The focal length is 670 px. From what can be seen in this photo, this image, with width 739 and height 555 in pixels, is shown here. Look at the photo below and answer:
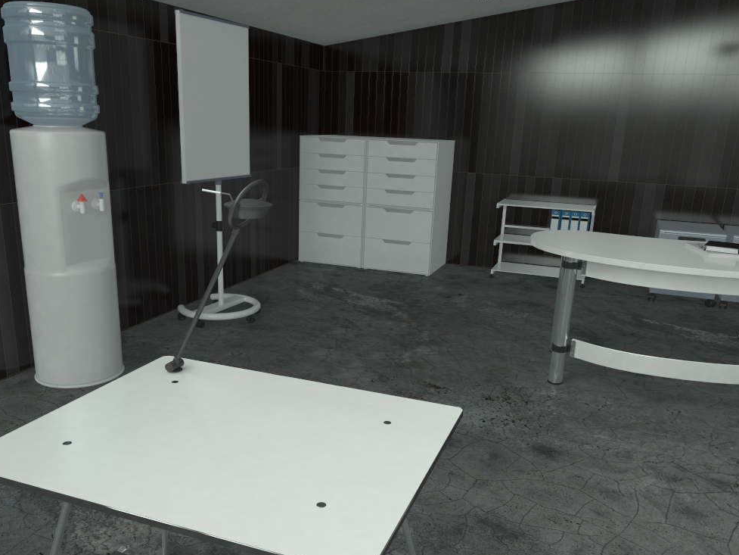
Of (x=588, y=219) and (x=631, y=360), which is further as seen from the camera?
(x=588, y=219)

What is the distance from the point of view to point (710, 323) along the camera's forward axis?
15.8 feet

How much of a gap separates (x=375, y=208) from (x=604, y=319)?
2.20 metres

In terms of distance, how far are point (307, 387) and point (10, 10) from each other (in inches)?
90.2

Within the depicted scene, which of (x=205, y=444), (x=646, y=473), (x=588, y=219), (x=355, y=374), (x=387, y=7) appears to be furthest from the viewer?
(x=588, y=219)

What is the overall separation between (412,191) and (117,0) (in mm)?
3267

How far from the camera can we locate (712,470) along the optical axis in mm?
2755

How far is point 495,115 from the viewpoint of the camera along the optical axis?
602 centimetres

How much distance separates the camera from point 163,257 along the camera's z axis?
449 centimetres

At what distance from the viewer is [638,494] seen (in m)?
2.56

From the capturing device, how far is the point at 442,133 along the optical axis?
6222 mm

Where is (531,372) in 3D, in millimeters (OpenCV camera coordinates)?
(906, 529, 3754)

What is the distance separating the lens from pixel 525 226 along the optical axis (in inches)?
240

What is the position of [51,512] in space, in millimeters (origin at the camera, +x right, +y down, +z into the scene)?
(-1106, 814, 2319)

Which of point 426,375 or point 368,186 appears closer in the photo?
point 426,375

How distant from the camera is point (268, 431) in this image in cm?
153

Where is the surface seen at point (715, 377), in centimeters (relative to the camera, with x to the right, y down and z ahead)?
(167, 48, 324)

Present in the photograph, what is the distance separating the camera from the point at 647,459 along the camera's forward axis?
9.26 ft

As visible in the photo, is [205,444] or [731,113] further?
[731,113]

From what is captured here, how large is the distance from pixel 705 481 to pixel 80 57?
10.6ft

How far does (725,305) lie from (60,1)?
16.2 feet

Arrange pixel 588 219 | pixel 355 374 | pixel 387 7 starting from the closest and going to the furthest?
1. pixel 355 374
2. pixel 387 7
3. pixel 588 219

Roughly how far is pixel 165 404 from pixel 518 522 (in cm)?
137
